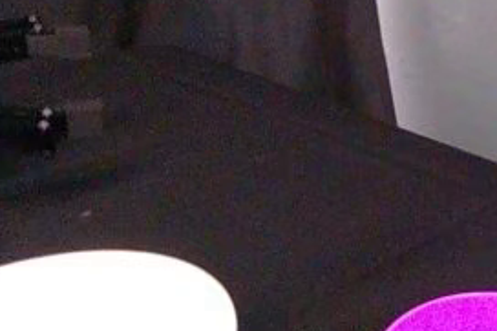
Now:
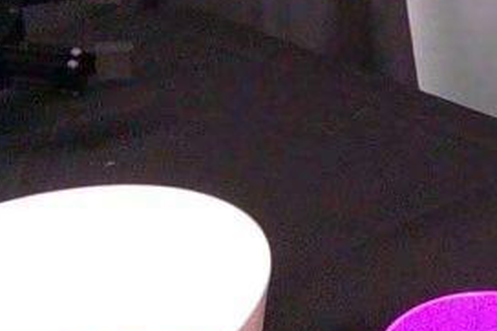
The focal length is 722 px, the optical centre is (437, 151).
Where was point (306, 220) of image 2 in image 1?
[280, 266]
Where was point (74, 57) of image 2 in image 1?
[44, 118]
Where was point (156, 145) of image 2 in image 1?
[132, 192]
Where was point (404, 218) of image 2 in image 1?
[377, 261]
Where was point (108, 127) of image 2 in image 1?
[84, 174]
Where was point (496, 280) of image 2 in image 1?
hidden
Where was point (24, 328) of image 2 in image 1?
out of view
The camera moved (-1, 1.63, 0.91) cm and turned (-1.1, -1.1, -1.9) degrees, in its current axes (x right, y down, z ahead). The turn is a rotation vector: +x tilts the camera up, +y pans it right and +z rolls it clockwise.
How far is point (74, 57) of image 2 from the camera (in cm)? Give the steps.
Same point in image 1: (44, 118)
Lens distortion: small
Corrected for the turn = (44, 118) rotated by (1.1, 1.1, 1.9) degrees = (63, 92)
Parallax in y = 92 - 57 = 35 px
Pixels from centre = 92 - 151 = -59 px
Depth = (focal length * move down - pixels from centre * move ahead) / parallax = (722 * 1.63 - (-59) * 0.91) / 35 = (1176.86 - (-53.69)) / 35 = 1230.55 / 35 = 35.2 cm
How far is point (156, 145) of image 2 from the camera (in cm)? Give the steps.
Same point in image 1: (132, 192)
Lens distortion: small
Corrected for the turn = (132, 192) rotated by (1.1, 1.1, 1.9) degrees = (147, 168)
Parallax in y = 168 - 145 = 23 px
Pixels from centre = 168 - 151 = 17 px
Depth = (focal length * move down - pixels from centre * move ahead) / parallax = (722 * 1.63 - 17 * 0.91) / 23 = (1176.86 - 15.47) / 23 = 1161.39 / 23 = 50.5 cm
